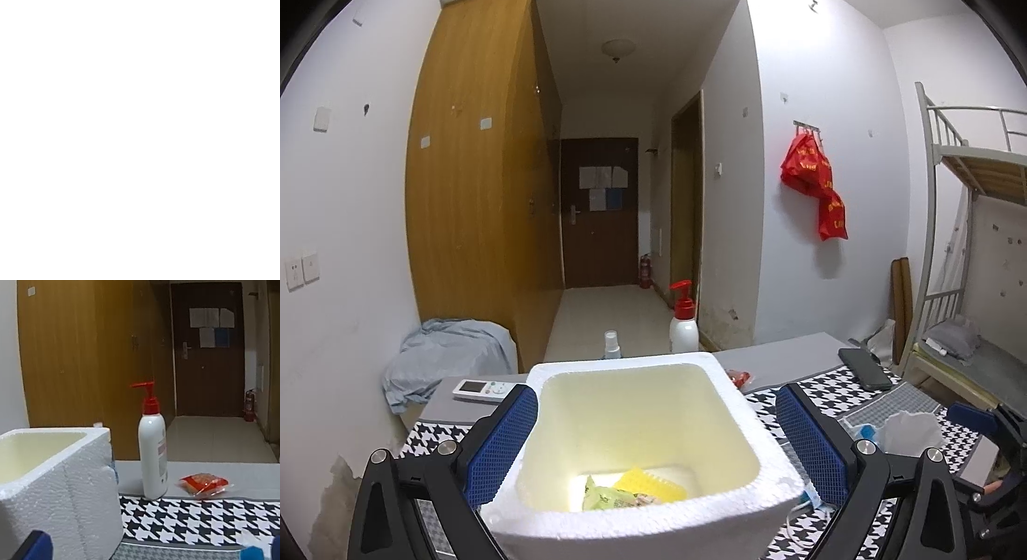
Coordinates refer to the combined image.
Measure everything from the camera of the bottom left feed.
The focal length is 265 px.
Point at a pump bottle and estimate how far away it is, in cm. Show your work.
Pixel: (153, 452)
Endpoints: (138, 442), (166, 438)
Apparent size = √((166 − 138)² + (442 − 438)²) = 28 px
Actual size ≈ 4.9 cm
Depth = focal length × actual size ÷ apparent size = 265 × 4.9 ÷ 28 = 46.4 cm
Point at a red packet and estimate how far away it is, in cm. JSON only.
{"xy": [203, 484], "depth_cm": 46.0}
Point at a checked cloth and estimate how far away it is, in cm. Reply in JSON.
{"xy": [225, 512], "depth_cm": 41.5}
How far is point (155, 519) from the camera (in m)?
0.410
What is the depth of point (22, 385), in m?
1.552
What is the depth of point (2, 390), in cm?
138.1
